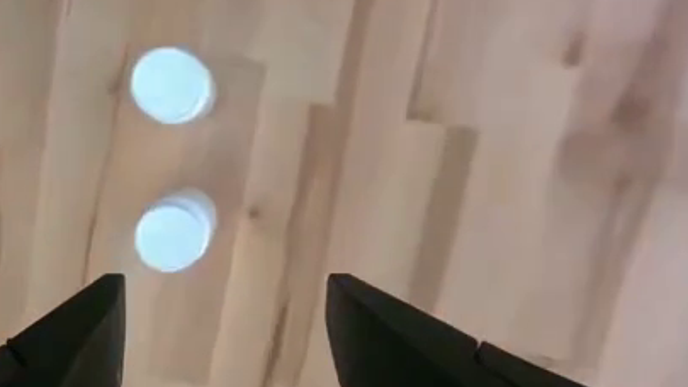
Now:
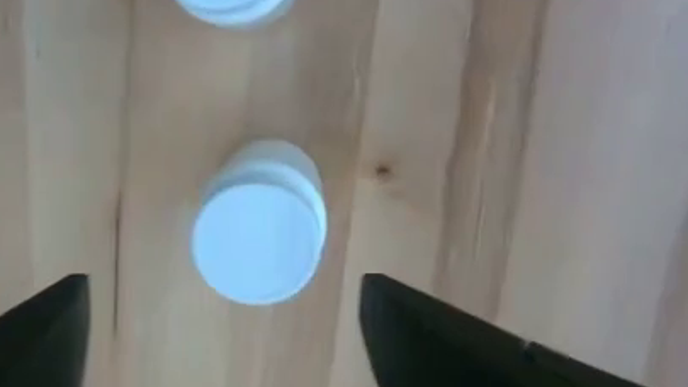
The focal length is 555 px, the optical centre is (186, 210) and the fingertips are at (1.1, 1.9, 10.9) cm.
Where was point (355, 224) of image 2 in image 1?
[238, 245]
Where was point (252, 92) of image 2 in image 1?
[182, 160]
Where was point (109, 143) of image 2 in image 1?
[92, 178]
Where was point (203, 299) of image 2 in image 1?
[141, 282]
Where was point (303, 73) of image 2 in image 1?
[212, 152]
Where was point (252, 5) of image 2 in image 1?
[183, 115]
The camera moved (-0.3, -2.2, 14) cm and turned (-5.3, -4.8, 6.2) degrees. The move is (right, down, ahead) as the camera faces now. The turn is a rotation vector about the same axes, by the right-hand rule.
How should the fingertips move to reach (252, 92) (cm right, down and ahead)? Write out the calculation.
Match in image 1: (182, 160)
Lens distortion: small
Corrected for the turn = (182, 160) rotated by (5.3, 4.8, -6.2) degrees = (220, 106)
Parallax in x = 220 - 252 = -32 px
Pixels from centre = 220 - 186 = 34 px
Depth = (focal length × move right - pixels from centre × move ahead) / parallax = (555 × (-0.3) - 34 × 14) / (-32) = (-166.5 - 476) / (-32) = -642.5 / (-32) = 20.1 cm
Right of the camera = (x - centre x) × depth / focal length = (252 - 186) × 20.1 / 555 = 2.4 cm
Down from the camera = (y - centre y) × depth / focal length = (92 - 210) × 20.1 / 555 = -4.3 cm
From the fingertips = (right, down, depth) - fingertips = (2.4, -4.3, 20.1) - (1.1, 1.9, 10.9) = (1.3, -6.2, 9.2) cm
Between the fingers? no
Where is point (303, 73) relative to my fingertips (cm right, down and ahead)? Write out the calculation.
Match in image 1: (212, 152)
Lens distortion: small
Corrected for the turn = (212, 152) rotated by (5.3, 4.8, -6.2) degrees = (250, 94)
Parallax in x = 250 - 303 = -53 px
Pixels from centre = 250 - 186 = 64 px
Depth = (focal length × move right - pixels from centre × move ahead) / parallax = (555 × (-0.3) - 64 × 14) / (-53) = (-166.5 - 896) / (-53) = -1062.5 / (-53) = 20.0 cm
Right of the camera = (x - centre x) × depth / focal length = (303 - 186) × 20.0 / 555 = 4.2 cm
Down from the camera = (y - centre y) × depth / focal length = (73 - 210) × 20.0 / 555 = -4.9 cm
From the fingertips = (right, down, depth) - fingertips = (4.2, -4.9, 20.0) - (1.1, 1.9, 10.9) = (3.1, -6.8, 9.1) cm
Between the fingers? no
